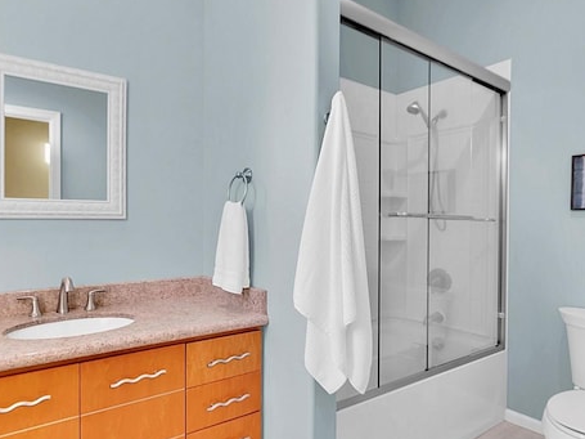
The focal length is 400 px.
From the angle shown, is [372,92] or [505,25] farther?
[505,25]

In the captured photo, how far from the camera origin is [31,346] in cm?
111

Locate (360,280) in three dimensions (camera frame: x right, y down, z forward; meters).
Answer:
(0.24, 0.22, 1.45)

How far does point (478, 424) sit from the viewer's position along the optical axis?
7.86 feet

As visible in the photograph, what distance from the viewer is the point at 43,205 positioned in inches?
64.7

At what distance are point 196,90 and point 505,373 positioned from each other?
256 cm

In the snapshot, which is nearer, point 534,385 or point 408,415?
point 408,415

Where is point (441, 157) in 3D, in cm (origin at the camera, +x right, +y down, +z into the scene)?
(83, -34, 235)

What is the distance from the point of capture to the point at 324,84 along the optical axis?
5.04 ft

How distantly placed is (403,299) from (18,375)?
1725 millimetres

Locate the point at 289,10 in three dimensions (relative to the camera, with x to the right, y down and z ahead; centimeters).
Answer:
(-2, -82, 161)

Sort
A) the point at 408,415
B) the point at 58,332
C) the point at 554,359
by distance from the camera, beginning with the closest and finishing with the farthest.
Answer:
the point at 58,332
the point at 408,415
the point at 554,359

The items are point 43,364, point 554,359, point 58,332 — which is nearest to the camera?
point 43,364

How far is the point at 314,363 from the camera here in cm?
141

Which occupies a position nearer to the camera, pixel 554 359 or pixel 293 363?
pixel 293 363

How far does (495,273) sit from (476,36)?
1.57m

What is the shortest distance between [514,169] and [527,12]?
0.92 metres

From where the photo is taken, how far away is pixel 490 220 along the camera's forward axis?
8.69 ft

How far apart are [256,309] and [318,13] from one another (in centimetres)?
120

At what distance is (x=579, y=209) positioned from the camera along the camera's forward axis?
233 centimetres

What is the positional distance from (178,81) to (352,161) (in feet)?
3.73

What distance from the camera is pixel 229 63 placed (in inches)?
77.2

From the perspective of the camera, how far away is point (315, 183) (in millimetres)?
1437
